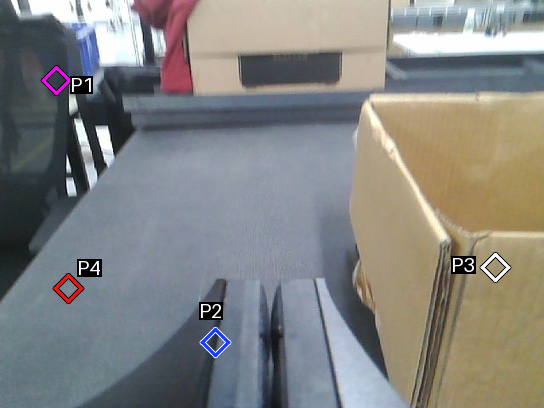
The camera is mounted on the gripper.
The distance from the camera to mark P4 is 19.7 inches.
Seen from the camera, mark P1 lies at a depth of 43.8 inches.
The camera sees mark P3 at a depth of 8.6 inches.
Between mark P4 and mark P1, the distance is 31.3 inches.
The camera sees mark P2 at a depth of 3.1 inches.
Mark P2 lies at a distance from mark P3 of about 7.5 inches.
